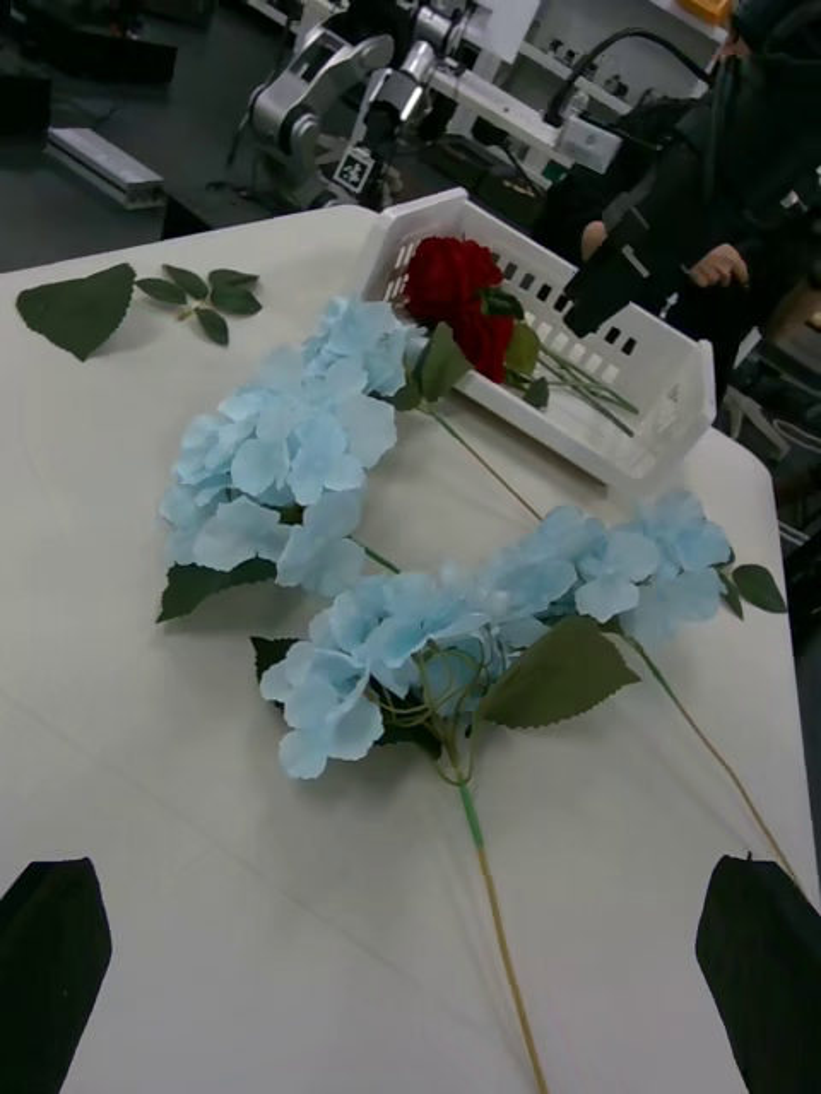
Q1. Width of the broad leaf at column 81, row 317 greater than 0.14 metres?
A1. No.

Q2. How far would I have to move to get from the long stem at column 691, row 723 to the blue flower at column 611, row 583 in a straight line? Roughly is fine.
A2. 0.15 metres.

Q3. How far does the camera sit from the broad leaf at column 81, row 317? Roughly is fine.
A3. 0.49 metres.

